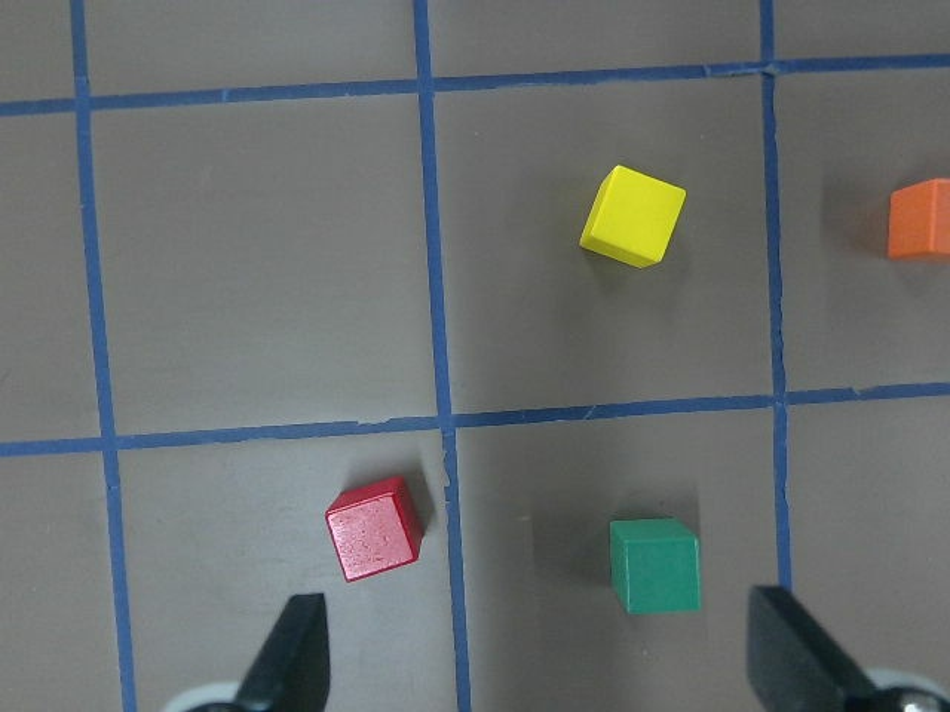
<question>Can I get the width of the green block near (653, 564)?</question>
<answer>about 61mm</answer>
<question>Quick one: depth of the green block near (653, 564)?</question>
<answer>about 450mm</answer>
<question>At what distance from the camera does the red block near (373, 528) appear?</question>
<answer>about 442mm</answer>
